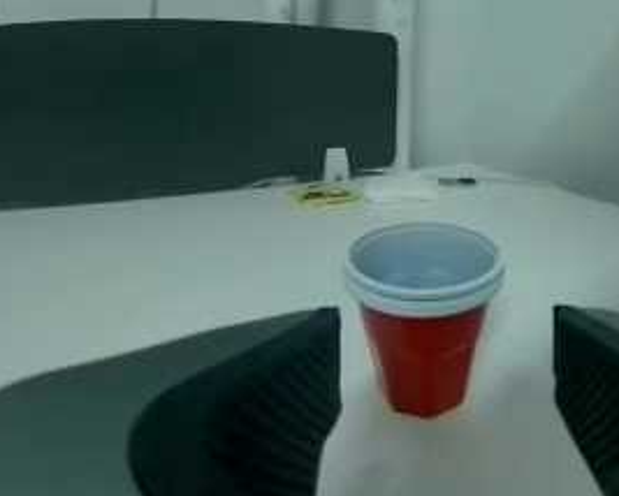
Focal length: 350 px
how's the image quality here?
it's a bit soft and blurry, with a cool greenish tint.
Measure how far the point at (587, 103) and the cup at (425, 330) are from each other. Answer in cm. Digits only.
56.3
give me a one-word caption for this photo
cup
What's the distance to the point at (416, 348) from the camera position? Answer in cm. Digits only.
14.9
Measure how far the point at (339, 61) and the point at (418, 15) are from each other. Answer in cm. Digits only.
29.7
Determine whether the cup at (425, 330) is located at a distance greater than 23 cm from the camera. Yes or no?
No.
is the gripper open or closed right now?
it's open
